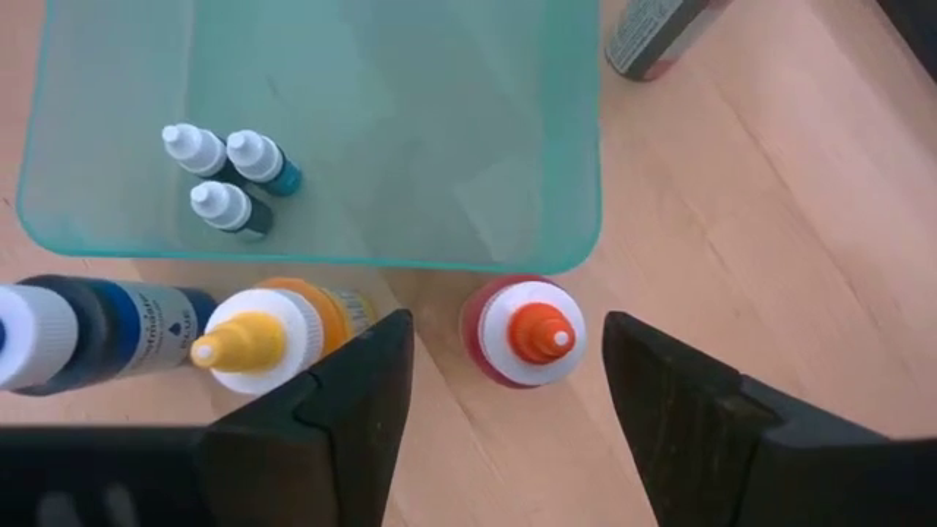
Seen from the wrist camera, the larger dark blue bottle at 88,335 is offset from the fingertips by 4.7 inches left.
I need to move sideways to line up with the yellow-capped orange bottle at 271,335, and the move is 2.2 inches left.
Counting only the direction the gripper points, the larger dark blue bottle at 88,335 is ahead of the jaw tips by 0.9 inches.
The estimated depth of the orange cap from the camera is 4.8 inches.
